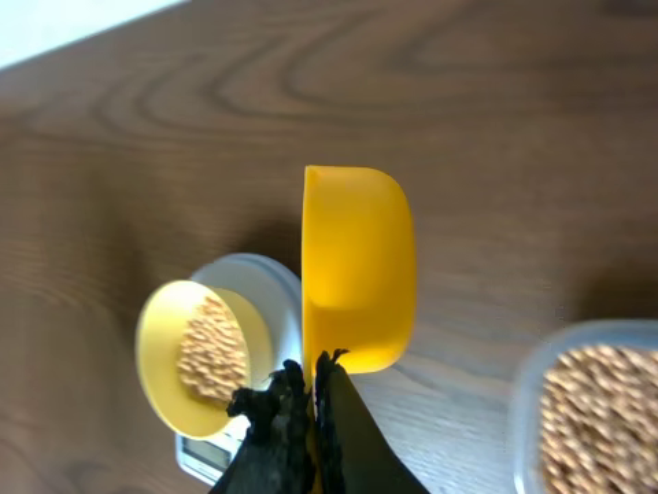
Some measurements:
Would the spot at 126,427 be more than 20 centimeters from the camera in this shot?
Yep.
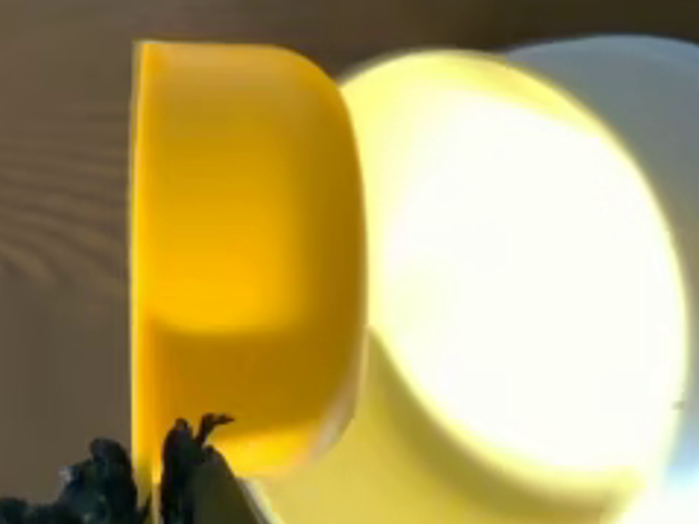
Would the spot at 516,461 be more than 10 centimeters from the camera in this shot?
Yep.
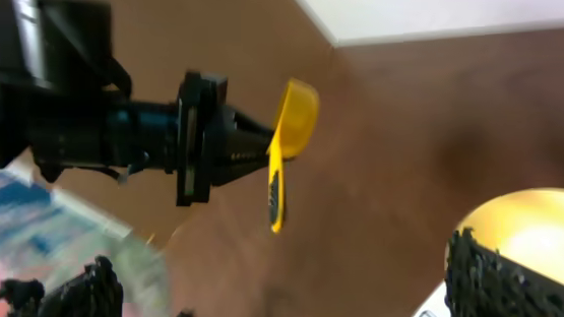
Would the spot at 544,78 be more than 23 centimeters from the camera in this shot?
Yep.
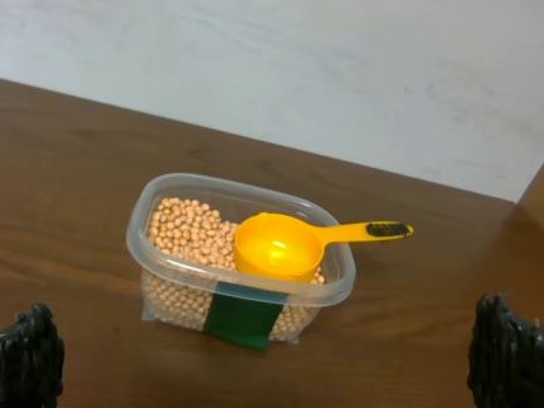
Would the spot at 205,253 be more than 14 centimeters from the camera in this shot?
Yep.
